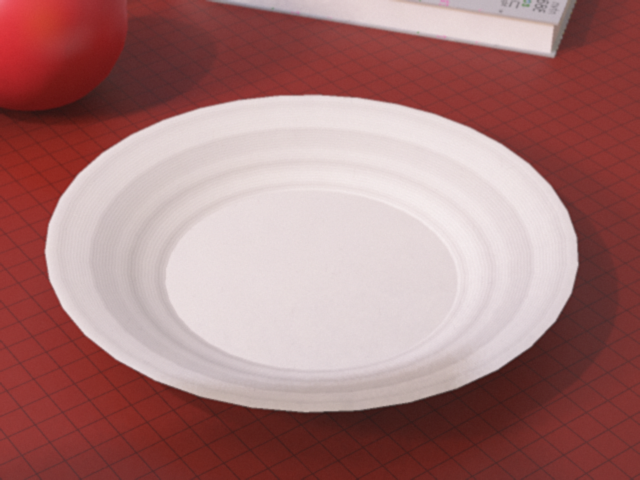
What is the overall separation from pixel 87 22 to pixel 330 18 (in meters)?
0.134

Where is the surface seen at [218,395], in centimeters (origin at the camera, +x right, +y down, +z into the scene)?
(-2.8, 4.4, 41.5)

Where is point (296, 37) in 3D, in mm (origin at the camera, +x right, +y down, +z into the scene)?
(-10, -86, 627)

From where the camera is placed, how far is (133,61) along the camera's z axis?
1.995ft

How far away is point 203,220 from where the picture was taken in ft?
1.679

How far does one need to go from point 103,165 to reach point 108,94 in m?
0.085

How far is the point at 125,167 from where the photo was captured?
0.512 m

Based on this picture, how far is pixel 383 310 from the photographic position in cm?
47.3

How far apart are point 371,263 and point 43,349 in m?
0.111

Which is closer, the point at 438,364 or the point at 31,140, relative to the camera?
the point at 438,364

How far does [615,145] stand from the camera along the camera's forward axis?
22.14 inches

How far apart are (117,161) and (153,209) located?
2.2 cm

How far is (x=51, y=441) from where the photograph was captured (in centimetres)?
42.9

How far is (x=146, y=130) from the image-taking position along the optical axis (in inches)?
20.70

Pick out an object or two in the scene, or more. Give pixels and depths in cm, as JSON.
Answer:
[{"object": "plate", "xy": [311, 253], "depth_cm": 49.7}]

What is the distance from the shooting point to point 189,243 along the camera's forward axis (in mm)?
501

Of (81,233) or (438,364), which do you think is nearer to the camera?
(438,364)

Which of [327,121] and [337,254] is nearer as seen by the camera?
[337,254]
